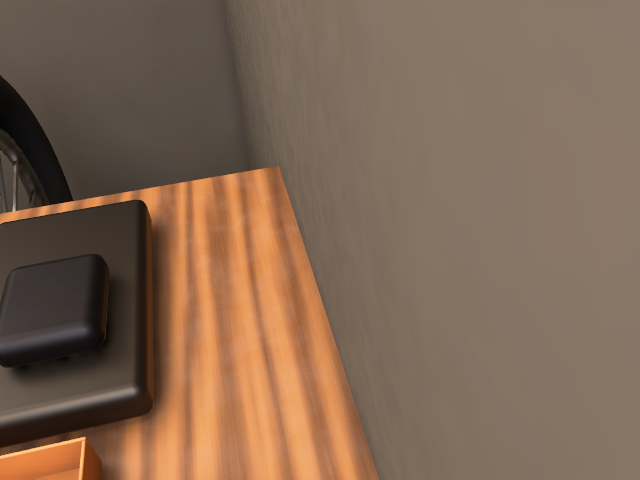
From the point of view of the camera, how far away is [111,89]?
6.026ft

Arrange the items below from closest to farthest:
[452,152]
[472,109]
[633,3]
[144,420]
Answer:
[633,3], [472,109], [452,152], [144,420]

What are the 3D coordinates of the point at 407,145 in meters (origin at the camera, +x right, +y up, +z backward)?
(0.045, 0.048, -0.286)

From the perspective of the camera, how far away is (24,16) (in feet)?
5.378

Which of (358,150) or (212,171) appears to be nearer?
(358,150)

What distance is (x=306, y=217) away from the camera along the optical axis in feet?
2.450

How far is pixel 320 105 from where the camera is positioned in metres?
0.498

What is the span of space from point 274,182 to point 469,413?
0.728 metres

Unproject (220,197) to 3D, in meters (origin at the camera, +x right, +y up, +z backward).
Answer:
(-0.166, 0.071, -0.935)

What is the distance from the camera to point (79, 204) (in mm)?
939

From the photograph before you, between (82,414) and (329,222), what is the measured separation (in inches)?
13.14

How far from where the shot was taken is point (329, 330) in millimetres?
715

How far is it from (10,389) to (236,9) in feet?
3.212

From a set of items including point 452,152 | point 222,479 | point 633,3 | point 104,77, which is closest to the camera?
point 633,3

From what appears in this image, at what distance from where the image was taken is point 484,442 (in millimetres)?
259

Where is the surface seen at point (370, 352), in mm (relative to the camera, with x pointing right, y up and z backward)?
(44, -98, -487)

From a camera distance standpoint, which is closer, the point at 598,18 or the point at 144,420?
the point at 598,18

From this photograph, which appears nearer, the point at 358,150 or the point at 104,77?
the point at 358,150

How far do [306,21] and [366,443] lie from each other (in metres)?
0.427

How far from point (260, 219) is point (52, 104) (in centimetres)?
128.3

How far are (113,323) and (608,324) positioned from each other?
0.616 meters

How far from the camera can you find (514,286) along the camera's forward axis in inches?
7.88

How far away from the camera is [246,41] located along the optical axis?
1177 millimetres
